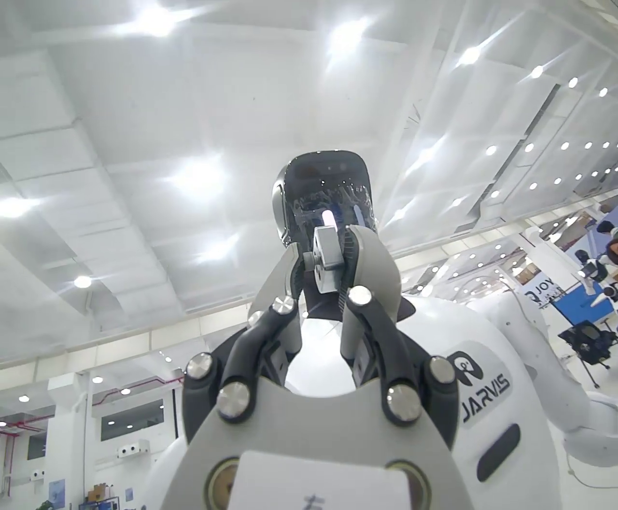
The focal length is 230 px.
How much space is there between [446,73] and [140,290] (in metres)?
6.05

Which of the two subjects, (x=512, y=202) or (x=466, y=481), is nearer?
(x=466, y=481)

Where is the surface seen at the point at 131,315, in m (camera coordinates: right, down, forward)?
(-3.564, 1.337, 4.102)

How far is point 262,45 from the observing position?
2567mm

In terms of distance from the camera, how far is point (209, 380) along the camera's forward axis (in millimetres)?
66

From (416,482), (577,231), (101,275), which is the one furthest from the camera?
(577,231)

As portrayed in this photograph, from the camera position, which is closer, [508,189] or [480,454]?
[480,454]

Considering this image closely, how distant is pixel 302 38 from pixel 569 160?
20.709ft

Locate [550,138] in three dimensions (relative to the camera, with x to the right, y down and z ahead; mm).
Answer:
(4684, -2166, 4527)

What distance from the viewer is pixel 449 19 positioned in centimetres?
290.5

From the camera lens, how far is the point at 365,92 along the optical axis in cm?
322.0

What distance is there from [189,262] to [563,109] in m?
7.54

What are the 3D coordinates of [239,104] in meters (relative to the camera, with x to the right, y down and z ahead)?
(-1.017, -1.789, 2.863)

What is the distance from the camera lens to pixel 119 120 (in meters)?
2.56

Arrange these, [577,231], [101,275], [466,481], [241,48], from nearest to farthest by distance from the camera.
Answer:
1. [466,481]
2. [241,48]
3. [101,275]
4. [577,231]

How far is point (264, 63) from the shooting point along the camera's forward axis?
2.68 m

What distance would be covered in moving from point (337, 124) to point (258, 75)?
1.25m

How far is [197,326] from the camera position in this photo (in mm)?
4372

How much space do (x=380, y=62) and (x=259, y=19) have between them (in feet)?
5.27

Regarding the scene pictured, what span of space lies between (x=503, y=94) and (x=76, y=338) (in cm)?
821.8

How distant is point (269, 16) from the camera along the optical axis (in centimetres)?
244.8

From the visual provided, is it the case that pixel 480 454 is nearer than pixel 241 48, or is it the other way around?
pixel 480 454

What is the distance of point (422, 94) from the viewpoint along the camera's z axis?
3491 mm
